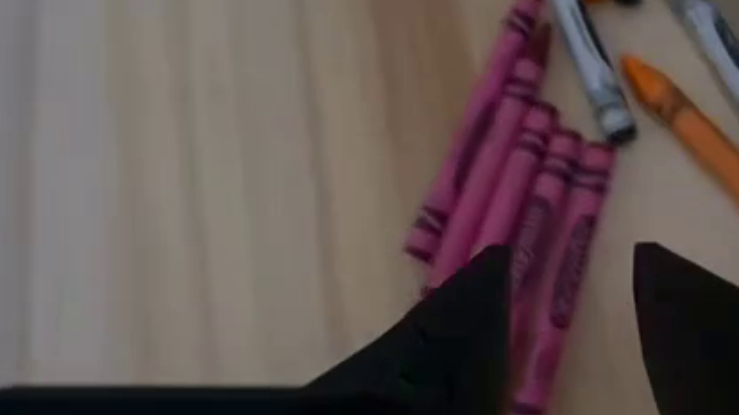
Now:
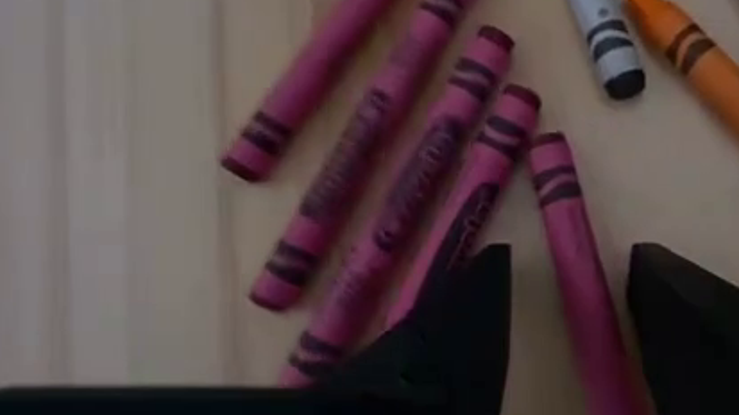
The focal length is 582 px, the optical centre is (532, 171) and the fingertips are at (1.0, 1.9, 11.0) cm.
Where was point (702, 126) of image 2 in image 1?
[682, 163]
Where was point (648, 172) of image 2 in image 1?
[643, 199]
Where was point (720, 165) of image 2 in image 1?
[696, 192]
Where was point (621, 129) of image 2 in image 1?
[622, 167]
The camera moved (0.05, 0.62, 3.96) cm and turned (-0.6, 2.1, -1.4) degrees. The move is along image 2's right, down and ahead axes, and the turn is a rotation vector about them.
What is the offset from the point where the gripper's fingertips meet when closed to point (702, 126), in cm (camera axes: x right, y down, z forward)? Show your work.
In image 1: (682, 163)
Lens distortion: small
Without the rotation = (682, 163) rotated by (0.6, -2.1, 1.4) degrees = (660, 160)
Shift in x = 660 − 702 = -42 px
Pixels from centre = 660 − 532 = 128 px
Depth = (focal length × move right − pixels from centre × move ahead) / shift = (582 × 0.05 − 128 × 3.96) / (-42) = (29.1 − 506.88) / (-42) = -477.78 / (-42) = 11.4 cm
Right of the camera = (x − centre x) × depth / focal length = (702 − 532) × 11.4 / 582 = 3.3 cm
Down from the camera = (y − centre y) × depth / focal length = (126 − 171) × 11.4 / 582 = -0.9 cm
From the fingertips = (right, down, depth) − fingertips = (3.3, -0.9, 11.4) − (1.0, 1.9, 11.0) = (2.3, -2.8, 0.4) cm
Would the fingertips close on that exact spot? no
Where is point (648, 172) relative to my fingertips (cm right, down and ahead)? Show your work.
In image 1: (643, 199)
Lens distortion: small
Without the rotation = (643, 199) rotated by (0.6, -2.1, 1.4) degrees = (620, 195)
Shift in x = 620 − 648 = -28 px
Pixels from centre = 620 − 532 = 88 px
Depth = (focal length × move right − pixels from centre × move ahead) / shift = (582 × 0.05 − 88 × 3.96) / (-28) = (29.1 − 348.48) / (-28) = -319.38 / (-28) = 11.4 cm
Right of the camera = (x − centre x) × depth / focal length = (648 − 532) × 11.4 / 582 = 2.3 cm
Down from the camera = (y − centre y) × depth / focal length = (172 − 171) × 11.4 / 582 = 0.0 cm
From the fingertips = (right, down, depth) − fingertips = (2.3, 0.0, 11.4) − (1.0, 1.9, 11.0) = (1.3, -1.9, 0.4) cm
Would the fingertips close on that exact spot? maybe
